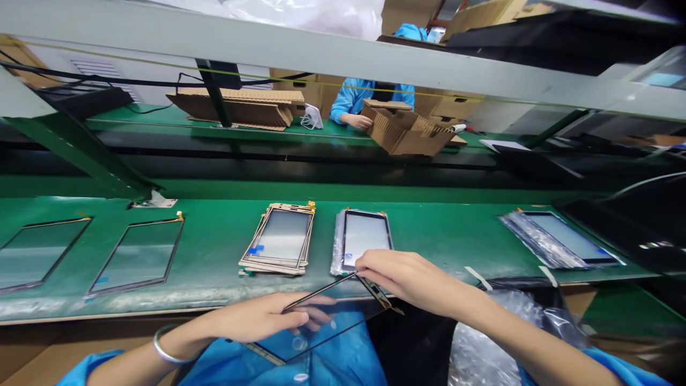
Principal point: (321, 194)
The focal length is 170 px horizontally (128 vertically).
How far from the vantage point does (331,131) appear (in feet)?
3.622

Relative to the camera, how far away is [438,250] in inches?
19.14

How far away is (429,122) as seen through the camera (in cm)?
100.3

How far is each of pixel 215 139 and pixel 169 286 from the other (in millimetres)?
1046

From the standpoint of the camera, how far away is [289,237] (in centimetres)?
41.0

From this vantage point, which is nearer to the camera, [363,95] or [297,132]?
[297,132]

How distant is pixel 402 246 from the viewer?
47.9 centimetres

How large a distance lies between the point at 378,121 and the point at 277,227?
0.946m

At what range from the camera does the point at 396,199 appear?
2.266ft

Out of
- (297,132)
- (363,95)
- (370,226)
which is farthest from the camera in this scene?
(363,95)

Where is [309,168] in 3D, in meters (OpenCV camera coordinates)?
(-0.088, -0.256, 1.277)

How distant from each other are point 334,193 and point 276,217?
0.857 ft

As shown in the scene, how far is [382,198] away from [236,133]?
0.921 m

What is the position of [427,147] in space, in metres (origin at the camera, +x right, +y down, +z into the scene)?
(0.564, -0.328, 0.906)

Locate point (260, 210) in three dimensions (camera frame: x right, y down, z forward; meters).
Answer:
(-0.181, 0.064, 0.511)

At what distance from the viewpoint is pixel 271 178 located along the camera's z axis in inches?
52.36

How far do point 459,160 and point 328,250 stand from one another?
1321 mm

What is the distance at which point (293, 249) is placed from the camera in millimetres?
386

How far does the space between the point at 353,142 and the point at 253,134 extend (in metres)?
0.630

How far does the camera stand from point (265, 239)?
1.325ft

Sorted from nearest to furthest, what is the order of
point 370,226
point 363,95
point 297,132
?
point 370,226 → point 297,132 → point 363,95

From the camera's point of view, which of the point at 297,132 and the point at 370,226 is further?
the point at 297,132
